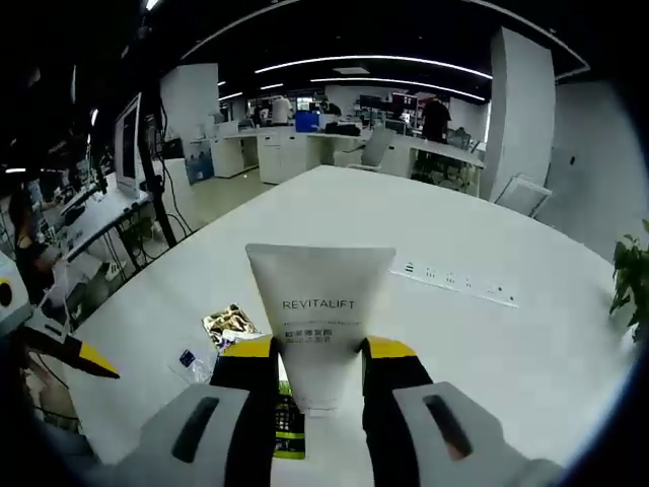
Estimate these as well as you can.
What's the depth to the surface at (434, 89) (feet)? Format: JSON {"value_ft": 12.5}
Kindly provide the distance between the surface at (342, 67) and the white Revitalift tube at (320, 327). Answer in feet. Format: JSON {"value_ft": 19.2}
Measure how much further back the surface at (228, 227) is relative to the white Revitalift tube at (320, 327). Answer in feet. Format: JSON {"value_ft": 1.4}
